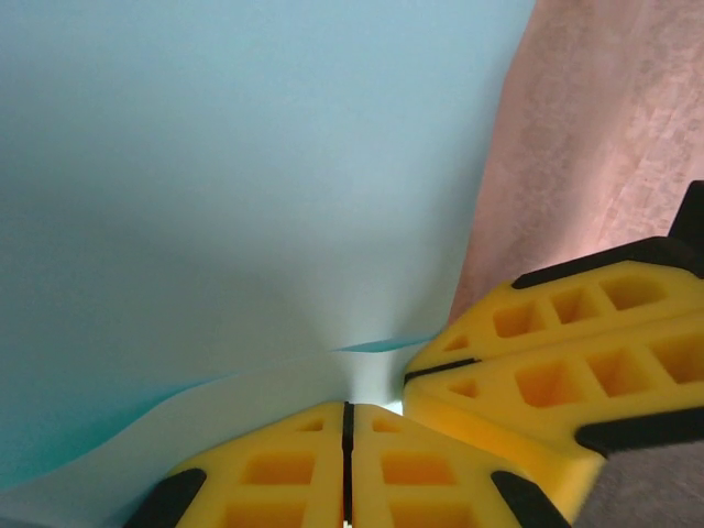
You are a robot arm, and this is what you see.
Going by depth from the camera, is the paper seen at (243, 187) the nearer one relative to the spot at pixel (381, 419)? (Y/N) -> Y
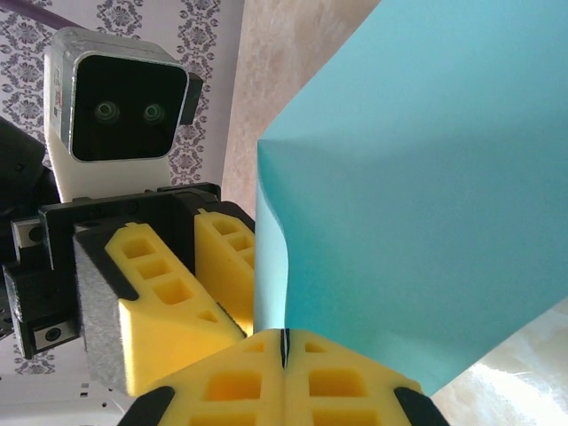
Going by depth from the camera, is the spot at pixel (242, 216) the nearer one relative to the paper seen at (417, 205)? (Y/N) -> N
